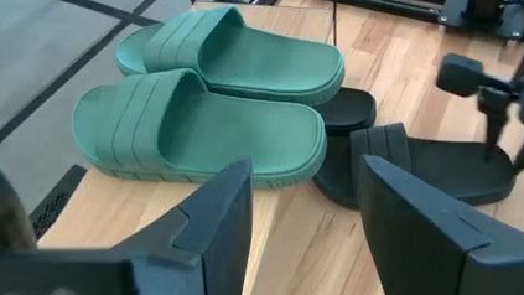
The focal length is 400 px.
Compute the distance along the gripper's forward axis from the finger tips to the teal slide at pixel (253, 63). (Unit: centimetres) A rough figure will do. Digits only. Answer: 32
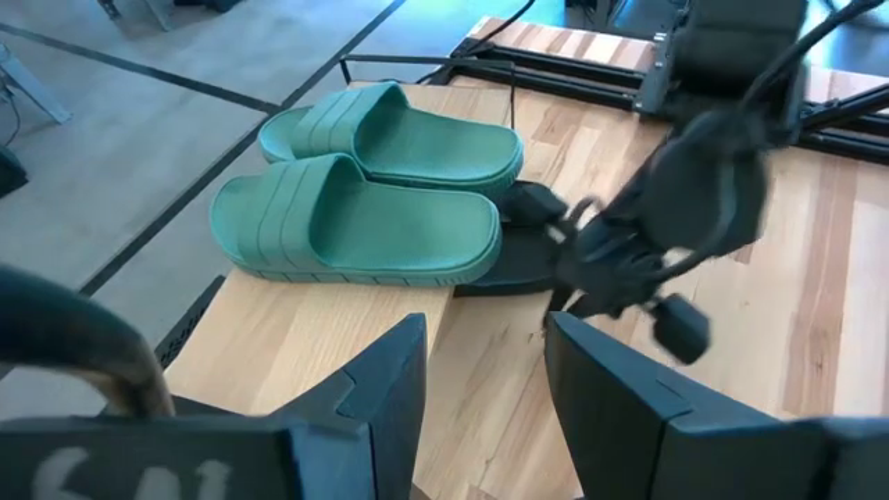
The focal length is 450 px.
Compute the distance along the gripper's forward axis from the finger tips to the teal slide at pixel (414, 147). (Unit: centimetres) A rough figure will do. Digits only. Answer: 34
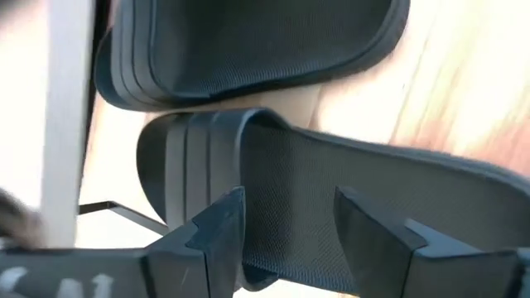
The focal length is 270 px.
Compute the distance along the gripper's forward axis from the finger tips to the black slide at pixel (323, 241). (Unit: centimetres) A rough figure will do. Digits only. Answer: 4
